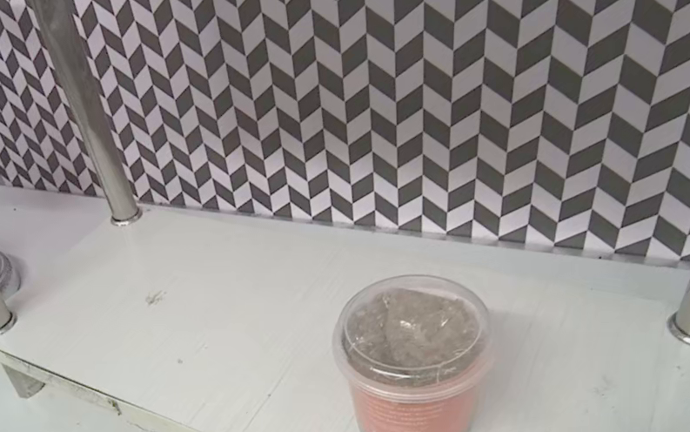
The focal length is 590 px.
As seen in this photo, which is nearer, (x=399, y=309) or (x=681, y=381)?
(x=399, y=309)

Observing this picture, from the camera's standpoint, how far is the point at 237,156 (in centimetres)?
62.8

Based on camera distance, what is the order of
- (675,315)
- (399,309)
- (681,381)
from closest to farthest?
(399,309) < (681,381) < (675,315)

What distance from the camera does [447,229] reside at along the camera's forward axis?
57.4 centimetres

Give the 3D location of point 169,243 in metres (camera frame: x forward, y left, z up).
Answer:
(0.475, 0.145, -0.022)

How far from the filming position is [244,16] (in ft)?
1.848

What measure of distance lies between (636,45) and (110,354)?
40.9 centimetres

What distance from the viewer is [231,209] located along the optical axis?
66.6cm

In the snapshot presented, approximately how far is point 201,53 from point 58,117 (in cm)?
22.8

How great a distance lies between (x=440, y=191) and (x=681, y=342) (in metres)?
0.242

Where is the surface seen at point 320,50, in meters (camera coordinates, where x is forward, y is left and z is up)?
(0.549, 0.025, 0.127)

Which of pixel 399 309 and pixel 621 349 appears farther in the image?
pixel 621 349

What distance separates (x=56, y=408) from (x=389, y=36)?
0.388 meters

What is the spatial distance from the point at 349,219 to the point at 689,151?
271 mm

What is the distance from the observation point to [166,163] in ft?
2.203

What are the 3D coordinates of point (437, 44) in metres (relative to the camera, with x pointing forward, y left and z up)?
(0.513, -0.067, 0.118)

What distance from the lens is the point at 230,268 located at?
440mm

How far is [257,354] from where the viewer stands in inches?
14.14

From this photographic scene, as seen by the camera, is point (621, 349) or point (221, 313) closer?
point (621, 349)

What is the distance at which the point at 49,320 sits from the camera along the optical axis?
1.313ft

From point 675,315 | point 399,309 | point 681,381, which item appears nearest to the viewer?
point 399,309

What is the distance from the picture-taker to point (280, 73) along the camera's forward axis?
1.875 ft

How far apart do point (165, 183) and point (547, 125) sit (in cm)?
40.2
